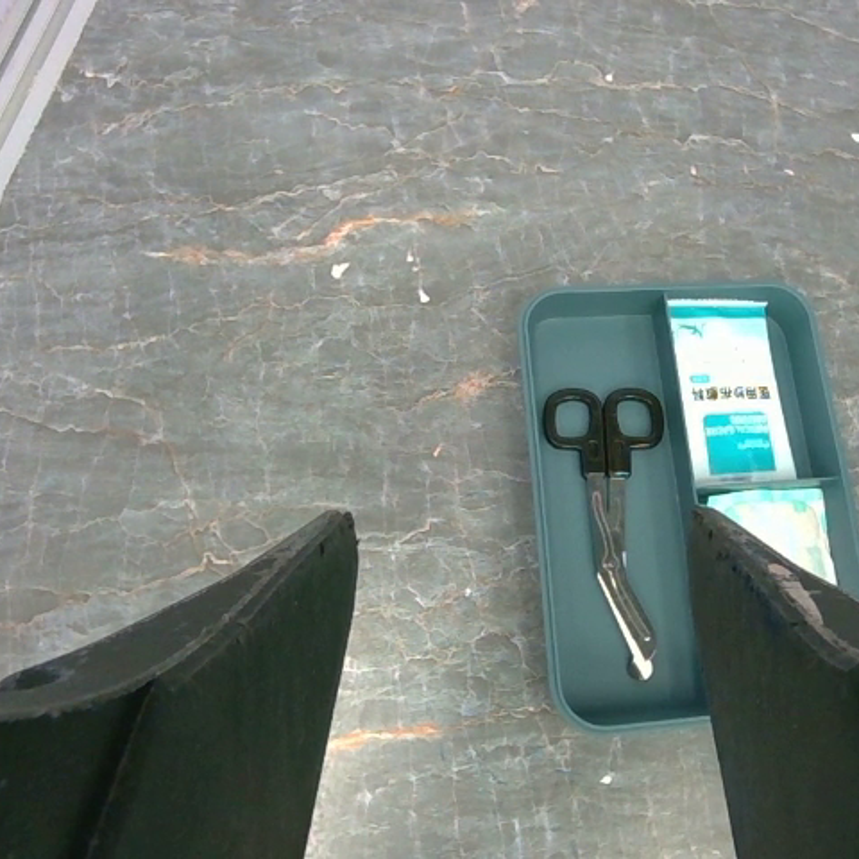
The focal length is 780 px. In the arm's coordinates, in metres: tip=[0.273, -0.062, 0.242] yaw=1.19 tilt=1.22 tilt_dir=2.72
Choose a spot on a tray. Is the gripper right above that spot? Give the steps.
Tray: pixel (593, 330)
Going straight down, the gripper lands at: (471, 630)
Gap right in the picture ≈ 0.063 m
Gap up in the picture ≈ 0.158 m
Picture right, in the arm's axes = (cos(yaw), sin(yaw)) = (cos(1.19), sin(1.19)) = (0.372, 0.928)
Picture up, in the arm's axes = (-sin(yaw), cos(yaw)) = (-0.928, 0.372)
Move = gap right × picture right + gap up × picture up = 0.063 × (0.372, 0.928) + 0.158 × (-0.928, 0.372) = (-0.123, 0.117) m
Target = tip + move = (0.273, -0.062) + (-0.123, 0.117) = (0.150, 0.055) m
Distance to move = √((-0.123)² + 0.117²) = 0.170 m
Lined up (within 0.02 m)? 0.170 ≥ 0.02, so no
